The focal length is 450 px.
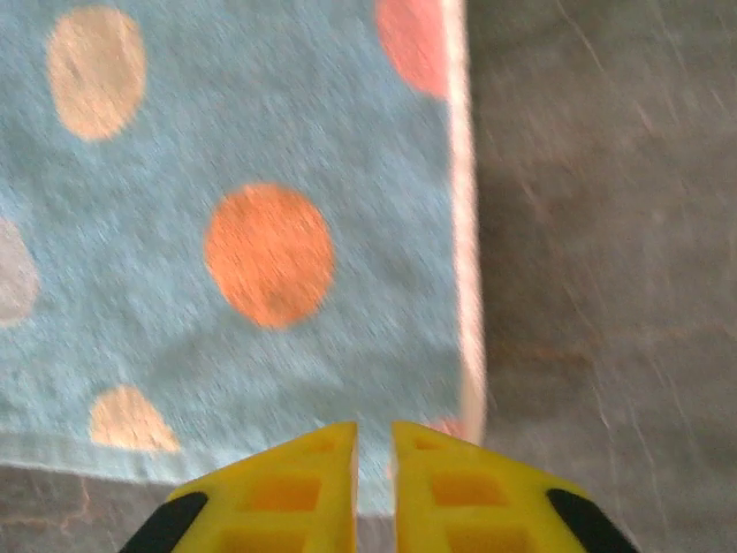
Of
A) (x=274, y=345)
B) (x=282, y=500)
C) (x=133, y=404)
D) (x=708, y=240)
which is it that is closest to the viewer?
(x=282, y=500)

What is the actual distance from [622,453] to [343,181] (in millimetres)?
111

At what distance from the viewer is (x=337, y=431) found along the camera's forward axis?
0.08 metres

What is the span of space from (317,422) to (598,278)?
0.09 metres

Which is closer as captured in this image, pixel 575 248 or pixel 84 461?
pixel 575 248

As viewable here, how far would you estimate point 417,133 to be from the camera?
0.13 meters

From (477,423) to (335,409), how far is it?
0.140 ft

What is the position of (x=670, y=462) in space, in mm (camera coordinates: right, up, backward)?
(81, -52, -122)

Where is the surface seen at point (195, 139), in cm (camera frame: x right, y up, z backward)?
(-6.0, 4.5, -15.1)

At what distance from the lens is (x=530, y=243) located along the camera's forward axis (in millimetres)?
126

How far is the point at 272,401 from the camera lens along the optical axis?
0.15m

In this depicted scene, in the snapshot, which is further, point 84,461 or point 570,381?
point 84,461

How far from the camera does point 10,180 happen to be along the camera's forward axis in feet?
0.56

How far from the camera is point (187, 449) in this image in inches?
6.22

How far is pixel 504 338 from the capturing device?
0.13 metres

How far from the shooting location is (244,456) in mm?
150

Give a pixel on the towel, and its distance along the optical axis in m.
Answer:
[265, 173], 0.140 m

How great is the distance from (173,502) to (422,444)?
0.133ft
